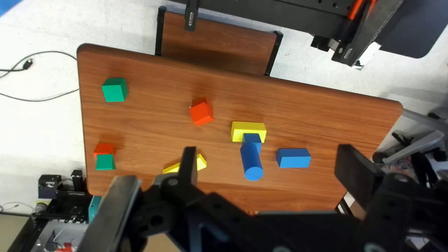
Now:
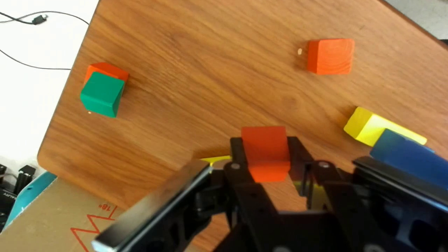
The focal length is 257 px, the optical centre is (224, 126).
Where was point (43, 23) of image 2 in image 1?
[32, 66]
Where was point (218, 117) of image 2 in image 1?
[166, 147]
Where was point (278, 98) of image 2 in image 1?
[191, 130]
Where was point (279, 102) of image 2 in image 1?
[192, 132]
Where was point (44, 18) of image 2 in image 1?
[30, 61]
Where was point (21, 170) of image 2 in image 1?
[72, 174]
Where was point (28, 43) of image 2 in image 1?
[29, 85]
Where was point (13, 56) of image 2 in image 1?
[23, 98]
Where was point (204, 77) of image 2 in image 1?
[150, 133]
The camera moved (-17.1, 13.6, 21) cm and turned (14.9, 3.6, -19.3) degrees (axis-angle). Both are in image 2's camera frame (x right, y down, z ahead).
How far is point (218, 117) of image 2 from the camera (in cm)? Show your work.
Same point in image 1: (166, 147)
Lens distortion: small
With the camera's turn undone = (166, 147) rotated by (-14.9, -3.6, 19.3) degrees = (130, 192)
Shift in x = 130 - 218 = -88 px
Pixels from centre = 130 - 224 = -94 px
Depth = (focal length · move right - pixels from centre · move ahead) / shift = (257 · (-17.1) - (-94) · 21) / (-88) = (-4394.7 - (-1974)) / (-88) = -2420.7 / (-88) = 27.5 cm
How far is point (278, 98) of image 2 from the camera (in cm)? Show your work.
Same point in image 1: (191, 130)
Lens distortion: small
With the camera's turn undone = (191, 130) rotated by (-14.9, -3.6, 19.3) degrees = (162, 183)
Shift in x = 162 - 278 = -116 px
Pixels from centre = 162 - 224 = -62 px
Depth = (focal length · move right - pixels from centre · move ahead) / shift = (257 · (-17.1) - (-62) · 21) / (-116) = (-4394.7 - (-1302)) / (-116) = -3092.7 / (-116) = 26.7 cm
